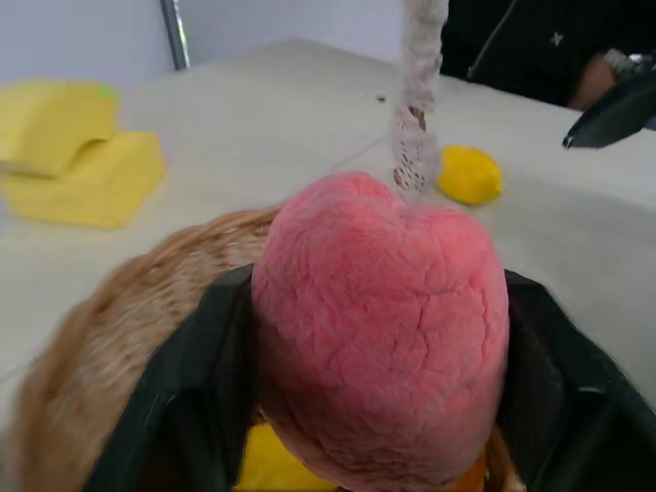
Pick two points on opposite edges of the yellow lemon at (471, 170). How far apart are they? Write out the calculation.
True size ≈ 5.4 cm
Edges: (466, 204), (475, 148)
Size in pixels = sqrt((475 - 466)^2 + (204 - 148)^2) = 57 px
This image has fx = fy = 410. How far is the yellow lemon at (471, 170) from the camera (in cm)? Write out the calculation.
Depth = focal length * true size / size in pixels = 410 * 5.4 / 57 = 38.8 cm
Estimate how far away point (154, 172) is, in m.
0.41
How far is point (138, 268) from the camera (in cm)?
20.3
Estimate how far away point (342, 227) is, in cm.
6.8
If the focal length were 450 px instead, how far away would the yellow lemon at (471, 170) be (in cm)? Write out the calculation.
Depth = focal length * true size / size in pixels = 450 * 5.4 / 57 = 42.6 cm
